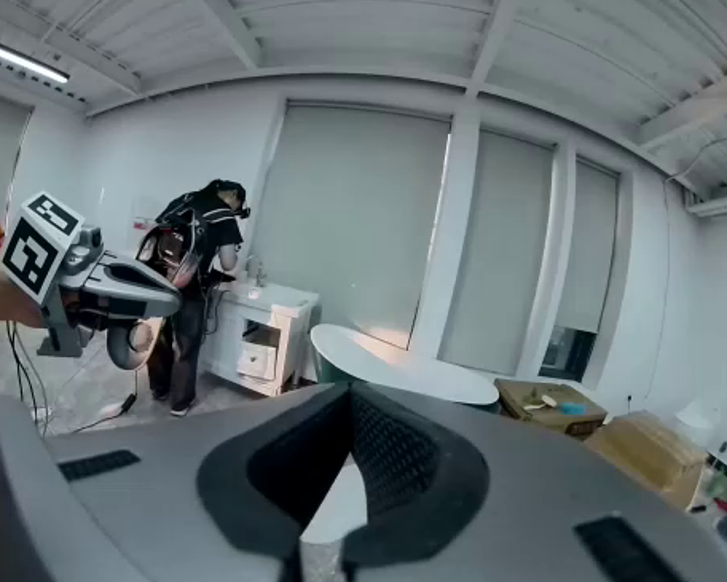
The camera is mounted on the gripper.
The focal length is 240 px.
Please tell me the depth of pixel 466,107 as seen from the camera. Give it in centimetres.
around 155.8 centimetres

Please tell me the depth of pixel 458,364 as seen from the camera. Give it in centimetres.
around 198.5 centimetres

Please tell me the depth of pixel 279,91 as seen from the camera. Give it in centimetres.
around 167.0 centimetres

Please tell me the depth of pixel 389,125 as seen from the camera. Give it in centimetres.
around 179.4 centimetres

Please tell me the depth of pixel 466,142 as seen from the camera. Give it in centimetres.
around 163.0 centimetres

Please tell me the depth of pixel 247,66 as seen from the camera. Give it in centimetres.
around 142.7 centimetres

